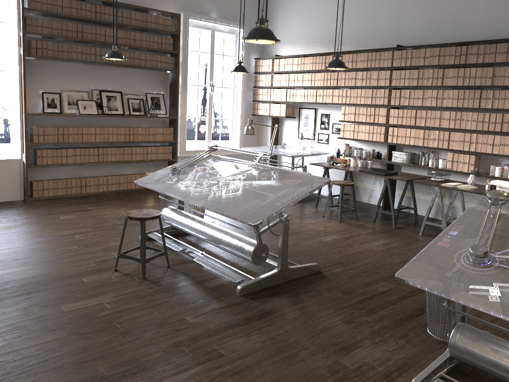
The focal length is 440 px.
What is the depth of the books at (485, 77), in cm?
548.2
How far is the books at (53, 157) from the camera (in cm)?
664.7
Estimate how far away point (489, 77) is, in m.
5.396
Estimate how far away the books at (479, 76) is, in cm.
552.8
